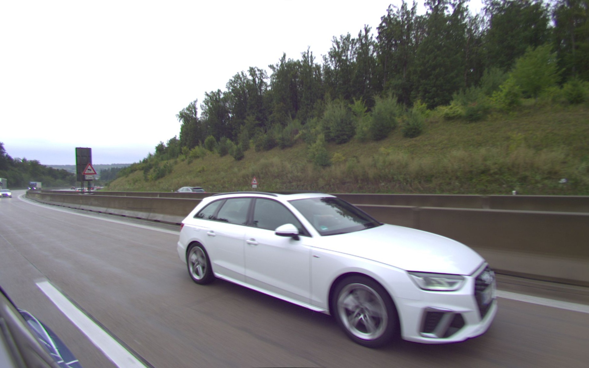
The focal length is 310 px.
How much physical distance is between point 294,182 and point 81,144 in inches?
921

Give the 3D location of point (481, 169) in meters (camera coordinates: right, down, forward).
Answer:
(16.33, -1.14, 26.05)

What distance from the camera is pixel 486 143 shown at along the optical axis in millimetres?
29786

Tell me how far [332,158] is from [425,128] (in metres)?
12.1

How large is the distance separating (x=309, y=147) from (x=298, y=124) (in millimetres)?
34447

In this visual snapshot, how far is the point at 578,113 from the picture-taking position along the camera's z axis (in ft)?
91.5

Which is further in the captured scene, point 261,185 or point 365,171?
point 261,185

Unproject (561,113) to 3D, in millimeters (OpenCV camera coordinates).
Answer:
(25638, -6364, 28881)

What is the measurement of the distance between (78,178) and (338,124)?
3214cm

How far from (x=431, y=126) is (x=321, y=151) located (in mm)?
14249

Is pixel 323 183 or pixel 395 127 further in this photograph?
pixel 395 127

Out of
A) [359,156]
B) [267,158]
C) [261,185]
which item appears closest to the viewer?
[359,156]

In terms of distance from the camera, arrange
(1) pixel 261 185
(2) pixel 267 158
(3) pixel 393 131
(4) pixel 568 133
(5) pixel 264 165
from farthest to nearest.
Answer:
(2) pixel 267 158 → (5) pixel 264 165 → (1) pixel 261 185 → (3) pixel 393 131 → (4) pixel 568 133

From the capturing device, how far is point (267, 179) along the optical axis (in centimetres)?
4481

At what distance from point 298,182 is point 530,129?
24.8 meters

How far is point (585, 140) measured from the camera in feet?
80.5

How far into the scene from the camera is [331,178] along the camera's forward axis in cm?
3665

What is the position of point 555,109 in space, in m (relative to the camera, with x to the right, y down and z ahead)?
(25.89, -6.97, 29.83)

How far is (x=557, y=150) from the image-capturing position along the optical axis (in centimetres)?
2440

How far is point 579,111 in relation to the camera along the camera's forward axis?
28.3m

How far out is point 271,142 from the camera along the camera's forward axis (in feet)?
188

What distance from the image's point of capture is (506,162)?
24923 millimetres

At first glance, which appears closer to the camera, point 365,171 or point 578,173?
point 578,173
